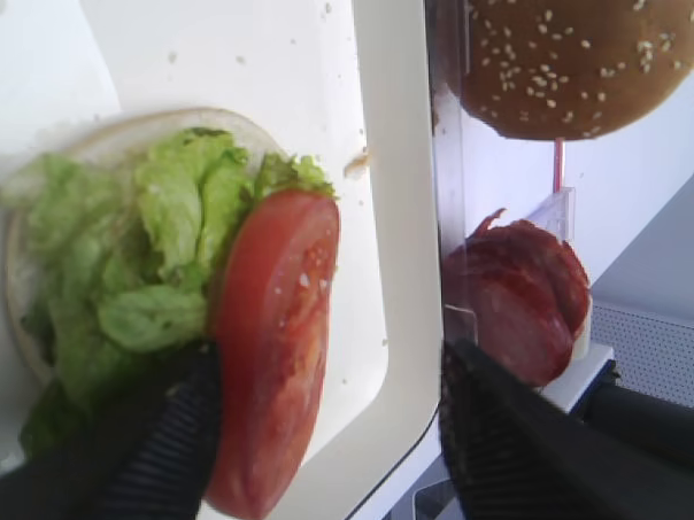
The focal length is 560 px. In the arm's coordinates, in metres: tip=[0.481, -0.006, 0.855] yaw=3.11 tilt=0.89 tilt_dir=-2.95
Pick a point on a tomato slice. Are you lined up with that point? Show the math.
Tomato slice: at (271, 326)
Spot straight below the gripper: (268, 356)
Offset right in the picture ≈ 0.003 m
Offset up in the picture ≈ 0.007 m
Picture right, in the arm's axes = (cos(yaw), sin(yaw)) = (cos(3.11), sin(3.11)) = (-1.000, 0.032)
Picture up, in the arm's axes = (-sin(yaw), cos(yaw)) = (-0.032, -1.000)
Move = offset right · picture right + offset up · picture up = 0.003 · (-1.000, 0.032) + 0.007 · (-0.032, -1.000) = (-0.003, -0.007) m
Goal = tip + move = (0.481, -0.006) + (-0.003, -0.007) = (0.478, -0.013) m
Length of the move = √((-0.003)² + (-0.007)²) = 0.008 m
Lined up (within 0.02 m)? 0.008 < 0.02, so yes
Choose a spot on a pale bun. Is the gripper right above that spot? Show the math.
Pale bun: at (125, 138)
Spot straight below the gripper: (268, 356)
Offset right in the picture ≈ -0.014 m
Offset up in the picture ≈ 0.051 m
Picture right, in the arm's axes = (cos(yaw), sin(yaw)) = (cos(3.11), sin(3.11)) = (-1.000, 0.032)
Picture up, in the arm's axes = (-sin(yaw), cos(yaw)) = (-0.032, -1.000)
Move = offset right · picture right + offset up · picture up = -0.014 · (-1.000, 0.032) + 0.051 · (-0.032, -1.000) = (0.012, -0.051) m
Goal = tip + move = (0.481, -0.006) + (0.012, -0.051) = (0.493, -0.057) m
Length of the move = √(0.012² + (-0.051)²) = 0.052 m
Lined up (within 0.02 m)? 0.052 ≥ 0.02, so no
